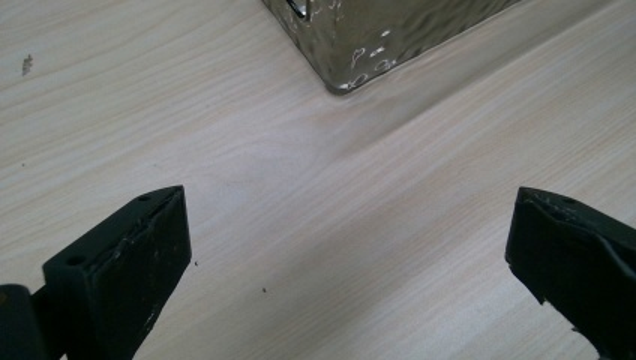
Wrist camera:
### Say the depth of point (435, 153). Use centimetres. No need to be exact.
roughly 19 centimetres

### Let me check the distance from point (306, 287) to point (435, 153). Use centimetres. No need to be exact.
roughly 11 centimetres

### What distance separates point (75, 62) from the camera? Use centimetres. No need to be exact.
roughly 21 centimetres

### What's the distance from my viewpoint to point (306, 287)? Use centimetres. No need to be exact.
roughly 16 centimetres

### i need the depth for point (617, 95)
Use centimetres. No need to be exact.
roughly 21 centimetres

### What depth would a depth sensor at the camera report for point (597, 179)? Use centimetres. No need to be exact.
roughly 19 centimetres

